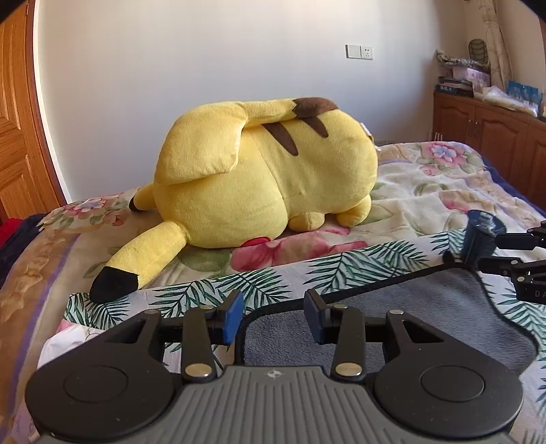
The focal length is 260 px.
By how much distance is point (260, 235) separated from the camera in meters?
0.383

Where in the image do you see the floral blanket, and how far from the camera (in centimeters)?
[427,191], 51.3 centimeters

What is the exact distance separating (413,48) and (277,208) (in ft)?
5.194

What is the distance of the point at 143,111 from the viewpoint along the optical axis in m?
1.110

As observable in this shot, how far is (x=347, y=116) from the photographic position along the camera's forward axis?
396 mm

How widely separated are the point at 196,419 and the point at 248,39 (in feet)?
4.689

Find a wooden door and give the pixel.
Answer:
[17, 120]

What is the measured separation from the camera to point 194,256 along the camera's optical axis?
37.1cm

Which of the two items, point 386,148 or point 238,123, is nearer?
point 238,123

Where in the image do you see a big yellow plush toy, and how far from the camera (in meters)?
(266, 171), 0.368 meters

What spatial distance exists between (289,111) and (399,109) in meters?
1.351

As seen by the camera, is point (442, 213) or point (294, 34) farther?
point (294, 34)

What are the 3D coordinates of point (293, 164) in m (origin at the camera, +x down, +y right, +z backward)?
(-0.110, 0.026, -0.376)

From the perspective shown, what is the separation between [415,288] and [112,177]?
158.4 centimetres

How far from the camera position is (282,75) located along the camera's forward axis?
3.758ft

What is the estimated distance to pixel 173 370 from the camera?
0.203 meters

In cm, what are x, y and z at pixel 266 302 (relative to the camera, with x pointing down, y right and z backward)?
(7.3, -1.0, -27.6)

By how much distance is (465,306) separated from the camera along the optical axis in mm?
218

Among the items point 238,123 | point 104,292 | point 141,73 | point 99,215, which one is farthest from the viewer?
point 141,73

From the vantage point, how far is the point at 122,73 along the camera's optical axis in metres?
0.956

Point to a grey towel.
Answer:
[410,307]
